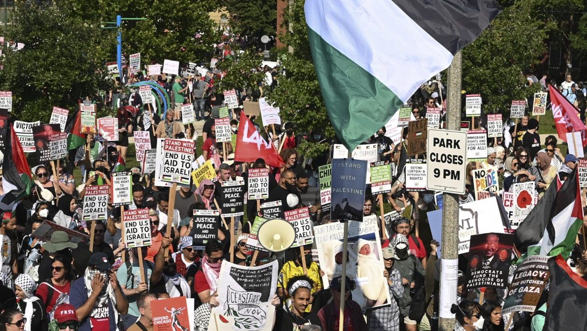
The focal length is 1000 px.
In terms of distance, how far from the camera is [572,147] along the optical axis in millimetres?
18303

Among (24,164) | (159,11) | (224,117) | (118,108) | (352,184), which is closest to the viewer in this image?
(352,184)

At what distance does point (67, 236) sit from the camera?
1273cm

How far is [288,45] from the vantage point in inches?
976

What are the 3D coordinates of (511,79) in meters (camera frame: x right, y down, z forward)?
(6.19, -2.42, 28.48)

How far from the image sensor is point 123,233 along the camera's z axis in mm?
11601

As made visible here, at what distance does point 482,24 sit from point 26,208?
853 cm

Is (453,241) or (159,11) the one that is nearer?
(453,241)

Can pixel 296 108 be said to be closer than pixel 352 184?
No

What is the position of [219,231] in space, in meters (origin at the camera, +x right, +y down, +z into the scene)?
(-0.99, 0.88, 13.41)

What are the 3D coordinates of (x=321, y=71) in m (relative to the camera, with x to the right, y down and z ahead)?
(0.25, -0.84, 9.08)

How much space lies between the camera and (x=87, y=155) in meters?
22.1

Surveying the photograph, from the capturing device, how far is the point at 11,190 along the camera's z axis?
16577 mm

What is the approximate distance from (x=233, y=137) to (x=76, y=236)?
7.57 metres

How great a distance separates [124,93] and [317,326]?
2631 cm

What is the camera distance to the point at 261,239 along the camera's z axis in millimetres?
11791

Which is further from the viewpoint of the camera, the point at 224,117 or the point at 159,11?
the point at 159,11

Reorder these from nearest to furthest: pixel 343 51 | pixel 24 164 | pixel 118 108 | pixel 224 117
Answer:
pixel 343 51
pixel 24 164
pixel 224 117
pixel 118 108

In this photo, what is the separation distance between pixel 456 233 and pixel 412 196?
7.17 meters

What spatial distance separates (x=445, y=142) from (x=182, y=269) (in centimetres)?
374

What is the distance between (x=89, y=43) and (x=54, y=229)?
1509 cm

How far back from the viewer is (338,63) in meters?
8.97

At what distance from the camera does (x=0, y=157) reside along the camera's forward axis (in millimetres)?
21942
